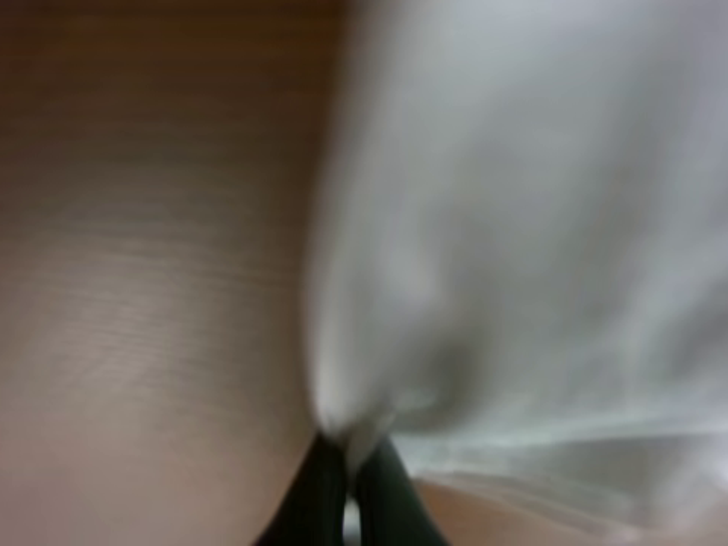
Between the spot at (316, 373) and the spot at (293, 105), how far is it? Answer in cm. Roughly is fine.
5
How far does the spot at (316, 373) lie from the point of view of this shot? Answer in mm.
96
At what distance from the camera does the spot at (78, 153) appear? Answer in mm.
82
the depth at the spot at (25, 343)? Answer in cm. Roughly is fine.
10
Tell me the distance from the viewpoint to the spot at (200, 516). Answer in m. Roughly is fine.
0.12
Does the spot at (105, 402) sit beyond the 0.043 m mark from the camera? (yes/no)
yes
